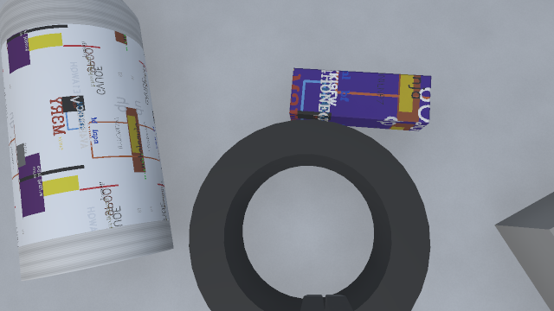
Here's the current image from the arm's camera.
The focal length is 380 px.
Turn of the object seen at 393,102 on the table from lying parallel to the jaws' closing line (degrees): 6°
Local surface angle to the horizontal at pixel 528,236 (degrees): 90°
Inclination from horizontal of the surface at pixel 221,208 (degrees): 0°
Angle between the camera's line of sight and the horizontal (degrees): 80°
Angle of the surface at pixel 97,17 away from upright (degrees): 43°
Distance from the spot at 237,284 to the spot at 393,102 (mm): 122 mm
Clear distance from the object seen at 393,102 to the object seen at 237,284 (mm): 9 mm
